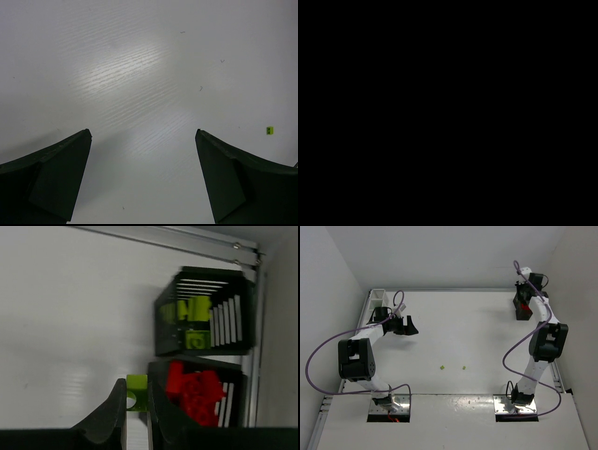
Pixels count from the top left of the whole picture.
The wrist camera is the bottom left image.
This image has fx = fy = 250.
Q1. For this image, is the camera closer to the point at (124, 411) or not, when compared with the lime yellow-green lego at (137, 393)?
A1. yes

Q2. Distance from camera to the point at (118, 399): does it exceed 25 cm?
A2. no

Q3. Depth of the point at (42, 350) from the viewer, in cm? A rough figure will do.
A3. 30

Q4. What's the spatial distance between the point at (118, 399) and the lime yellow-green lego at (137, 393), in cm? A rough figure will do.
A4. 3

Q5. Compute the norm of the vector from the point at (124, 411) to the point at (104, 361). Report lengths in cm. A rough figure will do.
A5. 23

